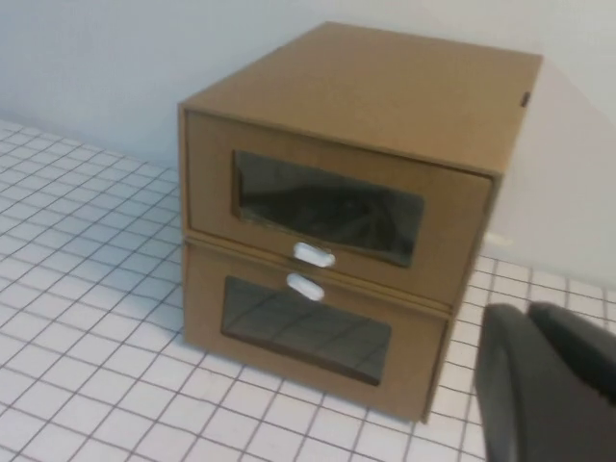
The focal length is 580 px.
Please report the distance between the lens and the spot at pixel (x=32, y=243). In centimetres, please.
83.0 cm
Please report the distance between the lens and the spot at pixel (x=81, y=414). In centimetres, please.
57.9 cm
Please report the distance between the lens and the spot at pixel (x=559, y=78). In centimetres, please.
70.4 cm
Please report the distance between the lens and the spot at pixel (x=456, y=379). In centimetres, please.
63.7 cm
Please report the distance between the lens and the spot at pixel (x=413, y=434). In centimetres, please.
57.4 cm
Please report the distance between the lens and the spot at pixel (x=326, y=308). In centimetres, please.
56.4 cm
